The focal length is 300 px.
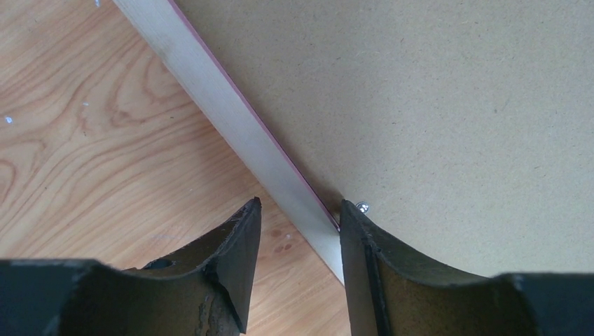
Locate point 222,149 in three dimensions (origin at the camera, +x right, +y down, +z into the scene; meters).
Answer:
(-0.038, -0.010, 0.142)

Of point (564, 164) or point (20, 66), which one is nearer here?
point (20, 66)

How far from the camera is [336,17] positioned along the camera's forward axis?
0.121 m

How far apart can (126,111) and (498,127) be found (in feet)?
0.572

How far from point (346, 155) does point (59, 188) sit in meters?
0.136

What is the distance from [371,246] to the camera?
0.294 ft

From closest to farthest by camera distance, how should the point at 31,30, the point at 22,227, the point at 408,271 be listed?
1. the point at 408,271
2. the point at 31,30
3. the point at 22,227

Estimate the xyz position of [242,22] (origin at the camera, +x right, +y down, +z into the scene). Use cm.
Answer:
(-2.4, -5.8, 11.7)

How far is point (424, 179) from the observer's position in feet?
0.514

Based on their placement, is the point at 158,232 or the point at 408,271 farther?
the point at 158,232

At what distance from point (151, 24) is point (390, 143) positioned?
0.113 metres

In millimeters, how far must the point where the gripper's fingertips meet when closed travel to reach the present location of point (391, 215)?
52

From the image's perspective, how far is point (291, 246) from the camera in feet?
0.556

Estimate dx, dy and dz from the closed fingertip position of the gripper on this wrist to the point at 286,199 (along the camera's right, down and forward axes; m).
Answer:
(-0.006, -0.003, 0.000)

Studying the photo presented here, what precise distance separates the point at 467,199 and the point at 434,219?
0.067 ft

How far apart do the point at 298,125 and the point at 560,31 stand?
0.408 feet

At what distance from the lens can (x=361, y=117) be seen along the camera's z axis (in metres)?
0.140

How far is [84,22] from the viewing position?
0.115 metres

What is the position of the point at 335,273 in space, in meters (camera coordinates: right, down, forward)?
(0.020, 0.060, 0.178)

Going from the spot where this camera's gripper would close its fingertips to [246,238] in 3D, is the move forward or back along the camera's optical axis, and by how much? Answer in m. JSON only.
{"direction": "back", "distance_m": 0.042}

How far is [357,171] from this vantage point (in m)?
0.151

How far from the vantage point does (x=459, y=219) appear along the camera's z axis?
16.9 centimetres

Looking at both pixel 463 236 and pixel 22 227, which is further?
pixel 463 236

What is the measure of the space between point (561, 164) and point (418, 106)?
9.1 centimetres

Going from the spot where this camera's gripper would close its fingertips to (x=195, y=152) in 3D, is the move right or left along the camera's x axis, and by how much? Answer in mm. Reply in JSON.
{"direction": "left", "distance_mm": 48}

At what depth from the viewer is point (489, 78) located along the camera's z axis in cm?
13.9

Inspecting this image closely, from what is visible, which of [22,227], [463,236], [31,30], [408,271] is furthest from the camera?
[463,236]
